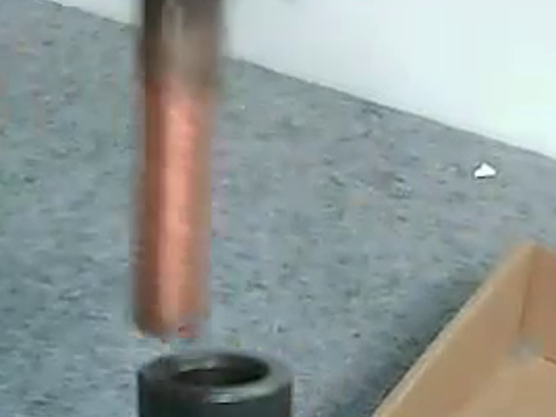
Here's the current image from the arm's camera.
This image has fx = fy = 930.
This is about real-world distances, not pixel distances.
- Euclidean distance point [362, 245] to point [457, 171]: 8.2 cm.
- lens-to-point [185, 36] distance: 11.8 cm.
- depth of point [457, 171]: 48.3 cm.
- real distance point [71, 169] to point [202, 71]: 36.7 cm.
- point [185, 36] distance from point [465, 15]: 38.8 cm.
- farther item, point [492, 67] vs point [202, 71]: Point [492, 67].
